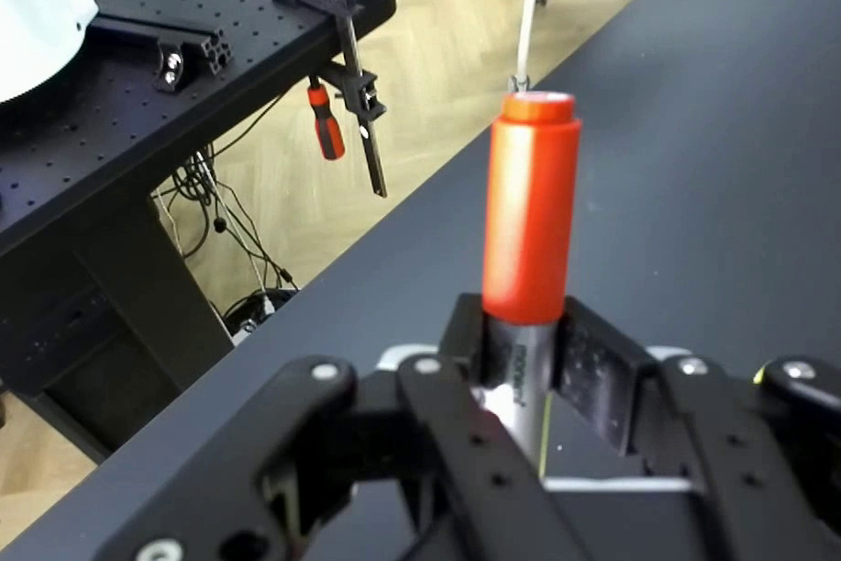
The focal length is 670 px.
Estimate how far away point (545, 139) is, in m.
0.138
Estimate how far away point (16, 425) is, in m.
1.423
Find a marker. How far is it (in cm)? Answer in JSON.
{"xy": [536, 126], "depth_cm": 13.9}
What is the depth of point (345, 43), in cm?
62.3
